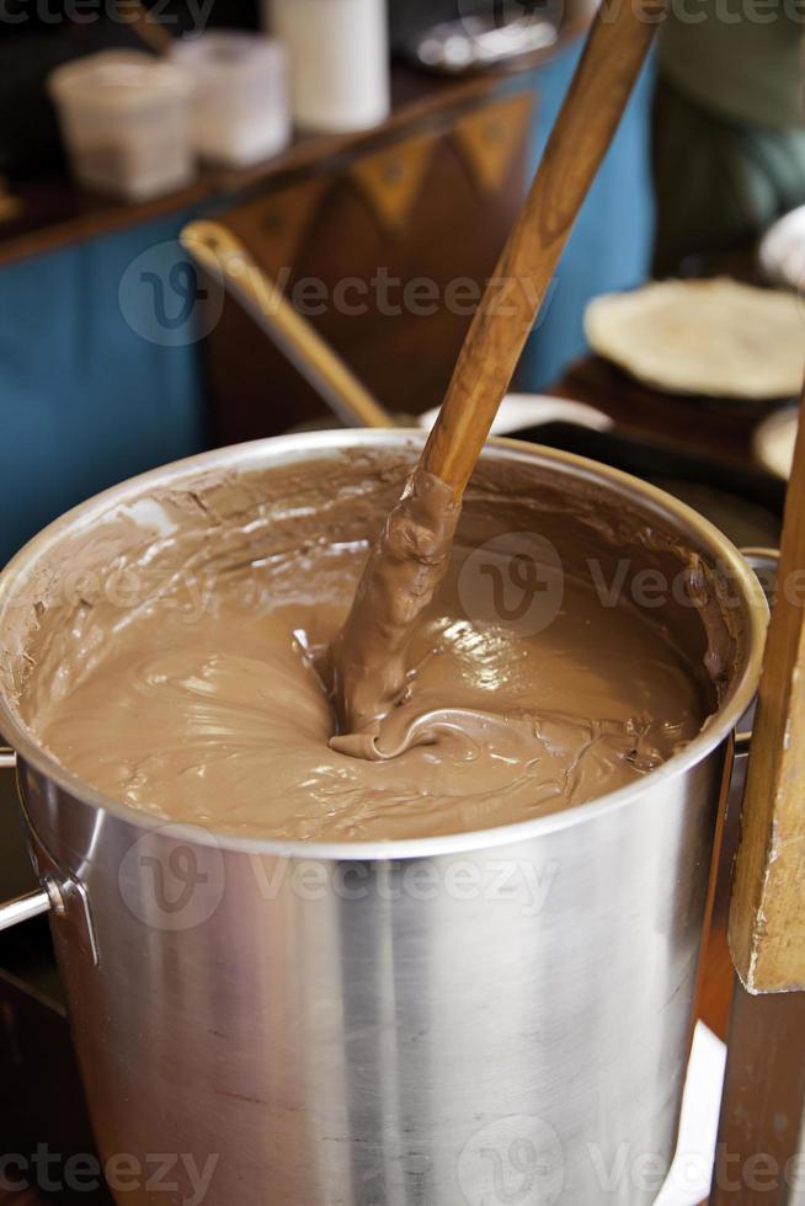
Operator: Would you mind estimating how wide the white plastic tub at 126,123 is? (Unit: meters) Format: JSON
Robot: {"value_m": 0.12}
Operator: Before I go further, how long is the plastic container lid at 118,80? (Unit: meters) Format: JSON
Robot: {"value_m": 0.12}
Operator: What depth does the camera see the plastic container lid at 118,80 at? (Unit: meters) Format: JSON
Robot: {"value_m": 1.69}
Operator: What depth does the camera see the white plastic tub at 126,123 at? (Unit: meters) Format: JSON
Robot: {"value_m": 1.66}
